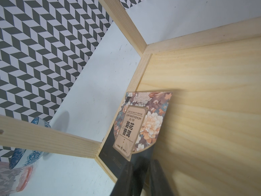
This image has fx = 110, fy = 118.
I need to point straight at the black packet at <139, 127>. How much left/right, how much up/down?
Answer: Right 0.7cm / up 1.3cm.
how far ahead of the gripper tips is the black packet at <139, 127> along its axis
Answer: 2.7cm.
